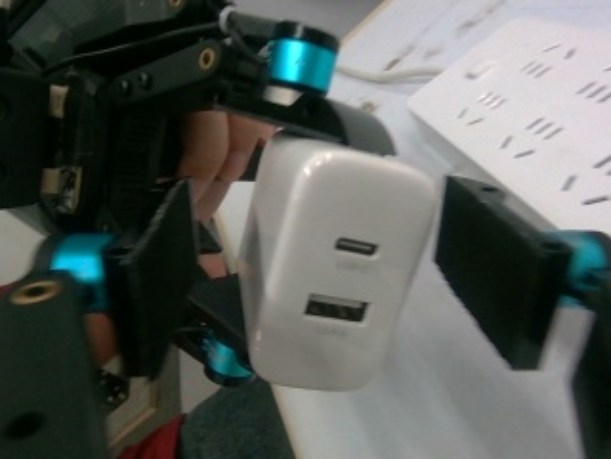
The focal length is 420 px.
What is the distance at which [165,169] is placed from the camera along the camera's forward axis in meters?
0.156

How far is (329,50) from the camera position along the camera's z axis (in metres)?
0.096

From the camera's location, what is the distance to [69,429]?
0.146ft

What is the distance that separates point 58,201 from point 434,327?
166 mm

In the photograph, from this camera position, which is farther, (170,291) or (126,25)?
(126,25)

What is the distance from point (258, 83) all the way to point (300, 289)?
52 mm

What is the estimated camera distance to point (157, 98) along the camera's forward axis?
0.395 ft

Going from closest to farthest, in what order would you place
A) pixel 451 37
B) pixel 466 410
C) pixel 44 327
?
pixel 44 327 → pixel 466 410 → pixel 451 37

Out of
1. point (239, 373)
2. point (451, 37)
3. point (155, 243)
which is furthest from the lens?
point (451, 37)

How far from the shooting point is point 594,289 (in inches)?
2.95

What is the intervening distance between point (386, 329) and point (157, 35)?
10.3 cm

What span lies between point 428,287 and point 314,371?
0.432 feet

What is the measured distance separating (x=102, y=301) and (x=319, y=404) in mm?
157

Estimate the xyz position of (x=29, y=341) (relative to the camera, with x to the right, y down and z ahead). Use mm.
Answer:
(-38, 16, 56)

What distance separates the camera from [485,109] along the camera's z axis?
22.5cm

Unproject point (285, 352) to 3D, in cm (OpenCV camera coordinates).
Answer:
(-0.5, 2.8, 9.3)

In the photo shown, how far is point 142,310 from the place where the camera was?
74 millimetres

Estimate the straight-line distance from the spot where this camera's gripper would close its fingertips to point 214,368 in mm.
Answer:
44

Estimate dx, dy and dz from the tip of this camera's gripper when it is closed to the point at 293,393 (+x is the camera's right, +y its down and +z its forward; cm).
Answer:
(-1.0, 8.0, 10.7)

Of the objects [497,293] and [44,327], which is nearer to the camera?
[44,327]

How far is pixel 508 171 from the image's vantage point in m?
0.189

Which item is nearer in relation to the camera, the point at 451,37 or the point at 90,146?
the point at 90,146

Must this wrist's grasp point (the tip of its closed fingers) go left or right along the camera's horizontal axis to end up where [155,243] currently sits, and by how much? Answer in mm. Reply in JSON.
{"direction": "left", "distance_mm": 32}

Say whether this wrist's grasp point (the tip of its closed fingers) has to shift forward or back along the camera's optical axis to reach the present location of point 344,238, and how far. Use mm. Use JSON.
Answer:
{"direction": "back", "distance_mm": 25}

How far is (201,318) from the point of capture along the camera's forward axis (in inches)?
4.51

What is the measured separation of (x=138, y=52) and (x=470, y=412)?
17.4 centimetres

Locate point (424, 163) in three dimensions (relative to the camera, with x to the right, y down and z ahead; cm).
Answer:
(7.8, -4.3, 27.6)
